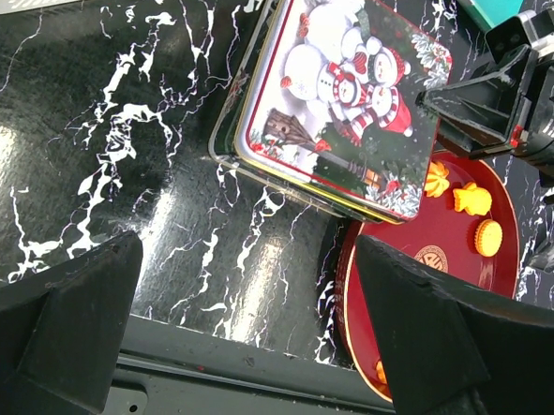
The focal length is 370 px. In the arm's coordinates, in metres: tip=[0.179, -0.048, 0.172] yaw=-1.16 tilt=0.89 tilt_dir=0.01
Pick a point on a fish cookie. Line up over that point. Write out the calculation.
Fish cookie: at (471, 199)
Where the gripper would land: (162, 203)
Error right in the image ≈ 0.378 m
Error up in the image ≈ -0.004 m
Image right, in the arm's axes = (cos(yaw), sin(yaw)) = (cos(-1.16), sin(-1.16)) = (0.399, -0.917)
Image up, in the arm's axes = (-sin(yaw), cos(yaw)) = (0.917, 0.399)
Move = error right * image right + error up * image up = 0.378 * (0.399, -0.917) + (-0.004) * (0.917, 0.399) = (0.147, -0.348) m
New position = tip + move = (0.179, -0.048) + (0.147, -0.348) = (0.326, -0.396) m
Length of the move = sqrt(0.147^2 + (-0.348)^2) = 0.378 m
Lined up already (within 0.02 m)? 0.378 >= 0.02, so no
